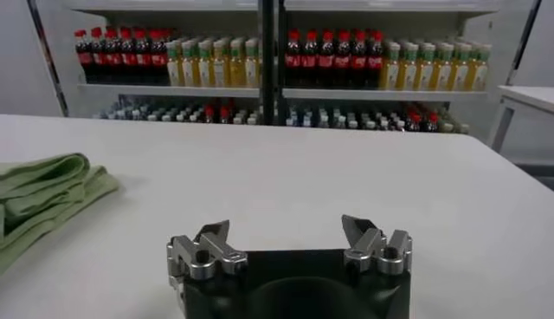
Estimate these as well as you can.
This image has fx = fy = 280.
How far apart, point to point, are pixel x=533, y=233 and the folded shirt located at x=43, y=195? -> 58.2 cm.
How far apart, point to point, are pixel x=111, y=54 and pixel x=89, y=215? -> 123.2 cm.
How far apart, point to point, are pixel x=142, y=196 and pixel x=537, y=221? -> 50.2 cm.
